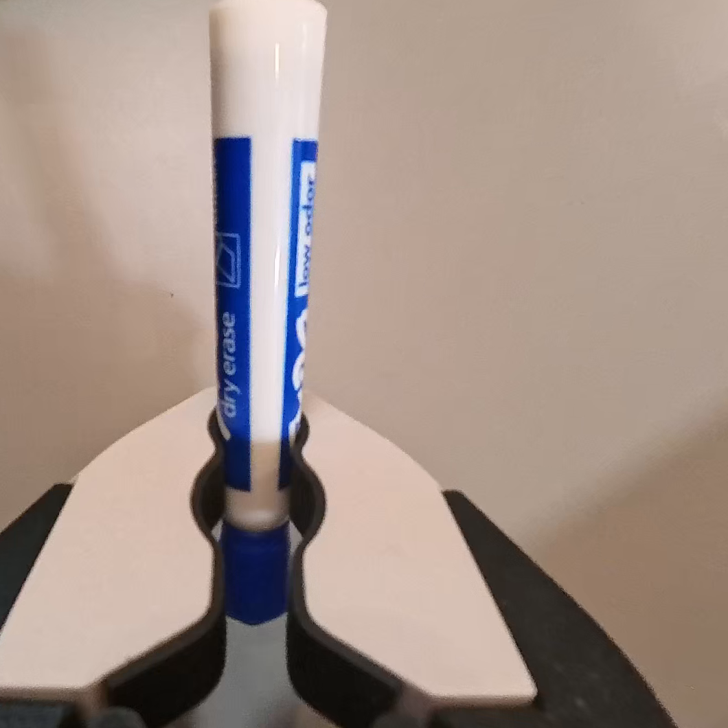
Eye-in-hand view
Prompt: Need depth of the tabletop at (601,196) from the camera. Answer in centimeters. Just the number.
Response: 24.2

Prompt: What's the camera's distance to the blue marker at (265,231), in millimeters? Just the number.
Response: 94

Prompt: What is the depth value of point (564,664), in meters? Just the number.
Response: 0.070

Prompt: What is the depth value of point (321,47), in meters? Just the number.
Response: 0.092

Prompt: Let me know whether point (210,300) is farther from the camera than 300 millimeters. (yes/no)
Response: no

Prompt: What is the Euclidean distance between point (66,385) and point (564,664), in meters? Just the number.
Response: 0.159

